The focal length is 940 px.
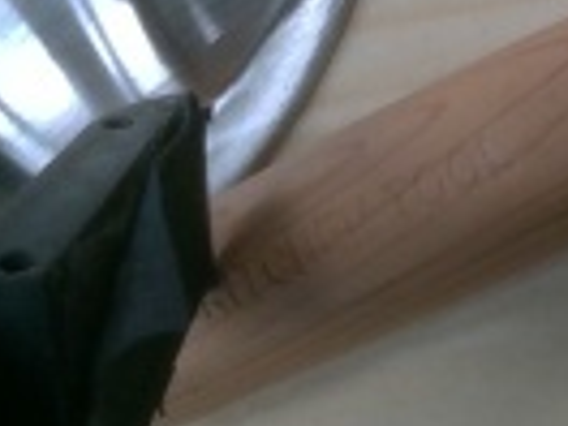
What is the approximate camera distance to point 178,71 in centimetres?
13.9

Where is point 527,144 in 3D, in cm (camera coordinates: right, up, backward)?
(2.9, 0.8, -10.8)

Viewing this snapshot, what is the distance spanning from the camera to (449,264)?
117 mm

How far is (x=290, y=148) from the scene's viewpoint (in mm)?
137

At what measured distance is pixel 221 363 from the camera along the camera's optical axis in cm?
12.1

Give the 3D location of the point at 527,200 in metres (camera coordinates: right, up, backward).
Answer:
(0.029, 0.001, -0.109)

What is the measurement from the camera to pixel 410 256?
117 mm

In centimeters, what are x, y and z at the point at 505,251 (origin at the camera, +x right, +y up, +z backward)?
(2.8, -0.5, -11.6)

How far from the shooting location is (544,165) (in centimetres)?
10.8

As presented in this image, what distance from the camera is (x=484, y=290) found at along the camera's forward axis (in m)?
0.130

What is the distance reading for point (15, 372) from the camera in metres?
0.073

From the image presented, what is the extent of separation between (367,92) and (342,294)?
2.8 centimetres

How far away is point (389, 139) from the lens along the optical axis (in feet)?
0.381
